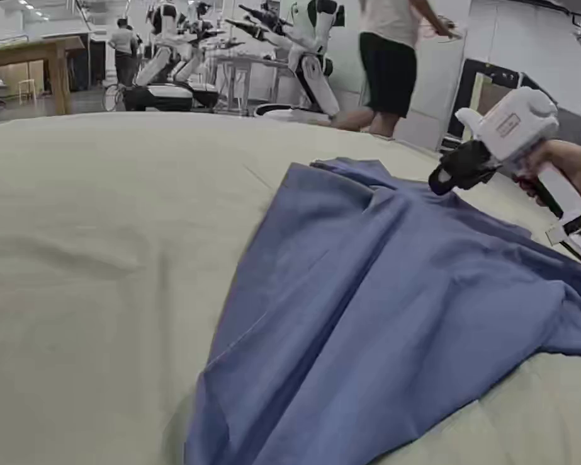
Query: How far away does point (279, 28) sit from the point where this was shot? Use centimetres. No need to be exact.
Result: 222 centimetres
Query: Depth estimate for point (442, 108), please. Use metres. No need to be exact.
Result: 2.80 metres
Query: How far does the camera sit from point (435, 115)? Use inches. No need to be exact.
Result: 113 inches
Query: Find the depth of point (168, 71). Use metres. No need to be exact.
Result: 3.55 metres
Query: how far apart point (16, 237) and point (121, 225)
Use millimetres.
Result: 85 millimetres
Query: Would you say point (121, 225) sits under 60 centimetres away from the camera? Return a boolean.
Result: true
